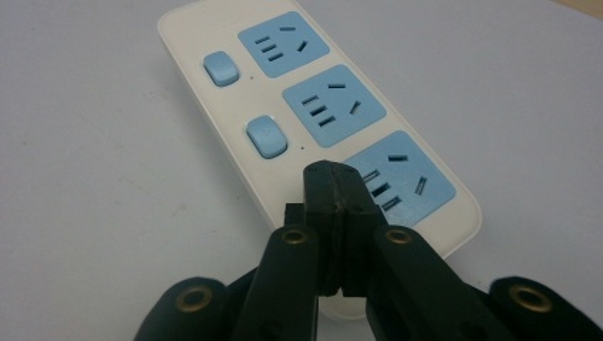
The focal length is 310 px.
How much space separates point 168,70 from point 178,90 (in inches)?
0.65

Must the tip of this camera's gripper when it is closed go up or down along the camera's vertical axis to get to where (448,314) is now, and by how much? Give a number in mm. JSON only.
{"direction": "down", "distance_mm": 17}

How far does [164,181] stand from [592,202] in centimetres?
20.5

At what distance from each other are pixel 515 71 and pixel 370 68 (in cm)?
8.8

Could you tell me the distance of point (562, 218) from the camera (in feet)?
0.471

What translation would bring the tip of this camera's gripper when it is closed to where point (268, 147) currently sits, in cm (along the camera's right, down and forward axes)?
(-2.2, -1.6, 0.8)

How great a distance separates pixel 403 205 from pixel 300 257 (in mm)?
62

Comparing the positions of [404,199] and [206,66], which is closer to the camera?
[404,199]

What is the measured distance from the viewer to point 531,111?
0.171m

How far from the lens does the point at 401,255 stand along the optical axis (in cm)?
6.5

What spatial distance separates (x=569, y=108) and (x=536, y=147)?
3.7cm

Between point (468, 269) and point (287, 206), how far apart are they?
9.3 centimetres

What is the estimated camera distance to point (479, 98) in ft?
0.570

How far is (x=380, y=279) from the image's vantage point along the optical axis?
6.8 cm

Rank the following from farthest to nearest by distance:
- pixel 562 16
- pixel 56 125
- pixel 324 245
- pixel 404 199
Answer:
pixel 562 16
pixel 56 125
pixel 404 199
pixel 324 245

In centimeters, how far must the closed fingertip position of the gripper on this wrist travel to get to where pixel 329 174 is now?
2.3

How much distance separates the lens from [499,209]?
145 mm

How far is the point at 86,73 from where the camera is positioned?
17.4cm

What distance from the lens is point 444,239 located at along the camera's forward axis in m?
0.109

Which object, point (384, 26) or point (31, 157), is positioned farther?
point (384, 26)

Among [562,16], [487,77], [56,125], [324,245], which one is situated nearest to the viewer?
[324,245]

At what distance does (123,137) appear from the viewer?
156 millimetres

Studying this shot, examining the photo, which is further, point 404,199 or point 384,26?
point 384,26

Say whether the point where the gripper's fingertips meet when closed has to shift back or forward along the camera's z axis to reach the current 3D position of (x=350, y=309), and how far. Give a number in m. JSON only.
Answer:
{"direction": "back", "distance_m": 0.030}

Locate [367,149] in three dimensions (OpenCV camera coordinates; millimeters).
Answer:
(26, -8, 123)

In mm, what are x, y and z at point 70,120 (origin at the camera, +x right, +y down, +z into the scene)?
(-120, -26, 160)

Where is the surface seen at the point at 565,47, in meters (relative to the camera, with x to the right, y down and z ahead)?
(0.167, -0.077, 0.194)
